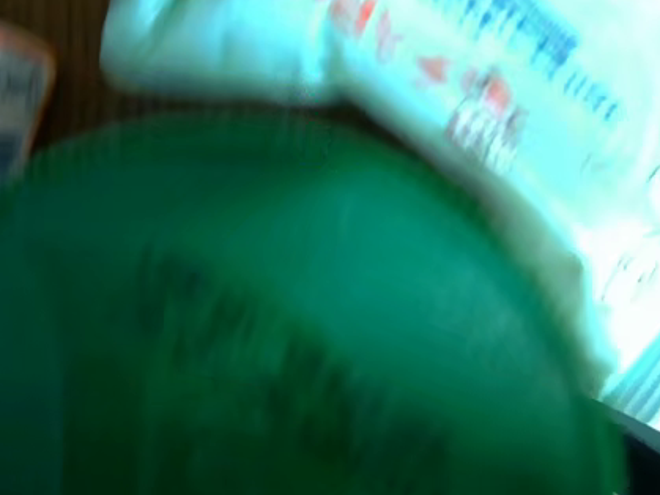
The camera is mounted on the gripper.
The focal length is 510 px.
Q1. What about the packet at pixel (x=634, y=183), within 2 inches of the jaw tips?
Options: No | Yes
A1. No

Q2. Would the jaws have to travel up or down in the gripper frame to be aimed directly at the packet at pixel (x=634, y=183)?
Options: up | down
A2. up

